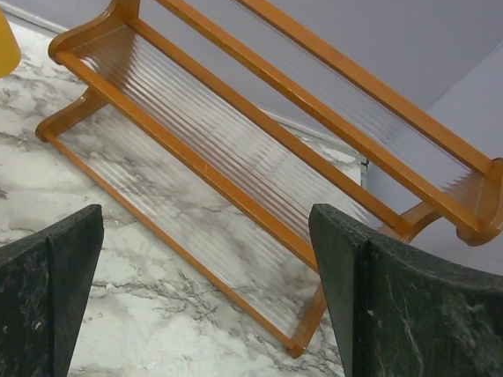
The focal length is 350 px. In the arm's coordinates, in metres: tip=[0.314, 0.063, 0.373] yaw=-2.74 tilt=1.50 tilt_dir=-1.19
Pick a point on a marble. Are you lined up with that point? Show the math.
Marble: at (157, 320)
Where the gripper would land if lowered straight down: (135, 341)
Error right in the picture ≈ 0.024 m
Error up in the picture ≈ 0.027 m
Picture right, in the arm's axes = (cos(yaw), sin(yaw)) = (cos(-2.74), sin(-2.74)) = (-0.920, -0.391)
Picture up, in the arm's axes = (-sin(yaw), cos(yaw)) = (0.391, -0.920)
Move = error right × picture right + error up × picture up = 0.024 × (-0.920, -0.391) + 0.027 × (0.391, -0.920) = (-0.012, -0.034) m
Target = tip + move = (0.314, 0.063) + (-0.012, -0.034) = (0.302, 0.029) m
Length of the move = √((-0.012)² + (-0.034)²) = 0.036 m
Lined up (within 0.02 m)? 0.036 ≥ 0.02, so no
